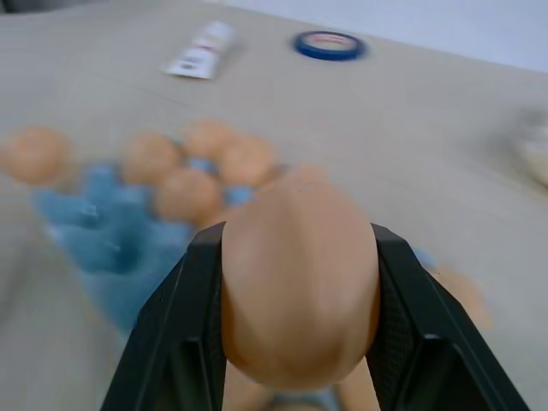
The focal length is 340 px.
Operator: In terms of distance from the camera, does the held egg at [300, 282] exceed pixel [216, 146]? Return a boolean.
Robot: False
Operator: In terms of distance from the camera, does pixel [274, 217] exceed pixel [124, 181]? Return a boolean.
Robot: False
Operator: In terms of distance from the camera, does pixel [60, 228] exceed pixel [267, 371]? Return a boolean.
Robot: True
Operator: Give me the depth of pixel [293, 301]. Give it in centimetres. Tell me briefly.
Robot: Somewhere near 6 cm.
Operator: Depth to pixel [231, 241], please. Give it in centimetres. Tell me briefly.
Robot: Roughly 7 cm from the viewpoint.
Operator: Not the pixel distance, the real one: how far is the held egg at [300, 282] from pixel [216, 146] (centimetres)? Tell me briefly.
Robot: The distance is about 20 cm.
